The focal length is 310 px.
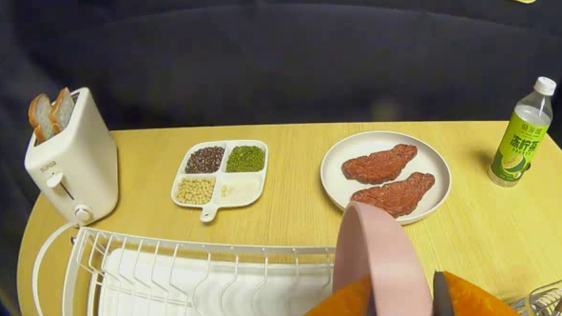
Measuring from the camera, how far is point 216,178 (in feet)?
1.64

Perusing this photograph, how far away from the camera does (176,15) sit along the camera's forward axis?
1.721ft

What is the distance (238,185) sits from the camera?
1.602ft

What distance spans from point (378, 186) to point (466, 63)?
41.2 cm

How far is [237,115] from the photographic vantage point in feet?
2.23

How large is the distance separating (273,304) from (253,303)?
0.03m

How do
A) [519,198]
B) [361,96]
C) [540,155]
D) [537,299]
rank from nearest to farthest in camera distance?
[537,299] < [519,198] < [540,155] < [361,96]

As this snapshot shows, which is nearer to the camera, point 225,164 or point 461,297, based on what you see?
point 461,297

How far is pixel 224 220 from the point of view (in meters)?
0.45

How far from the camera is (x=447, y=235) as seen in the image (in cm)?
36.1

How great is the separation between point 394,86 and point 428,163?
25.4cm

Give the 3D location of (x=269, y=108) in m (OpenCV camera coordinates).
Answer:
(-0.028, -0.118, 0.669)

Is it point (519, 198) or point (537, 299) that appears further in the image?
point (519, 198)

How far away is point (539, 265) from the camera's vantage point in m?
0.28

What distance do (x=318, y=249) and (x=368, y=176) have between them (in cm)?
18.0

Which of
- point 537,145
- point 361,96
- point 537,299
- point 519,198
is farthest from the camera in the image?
point 361,96

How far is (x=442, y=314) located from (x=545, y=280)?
1.124ft

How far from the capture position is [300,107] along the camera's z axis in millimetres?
667

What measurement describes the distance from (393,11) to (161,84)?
1.658 feet

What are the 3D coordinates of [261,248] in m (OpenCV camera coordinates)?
(-0.029, 0.113, 0.337)

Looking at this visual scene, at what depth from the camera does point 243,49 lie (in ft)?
1.89

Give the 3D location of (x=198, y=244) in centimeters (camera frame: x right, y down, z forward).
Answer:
(-10.5, 11.1, 34.8)

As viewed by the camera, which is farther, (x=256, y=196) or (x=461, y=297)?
(x=256, y=196)
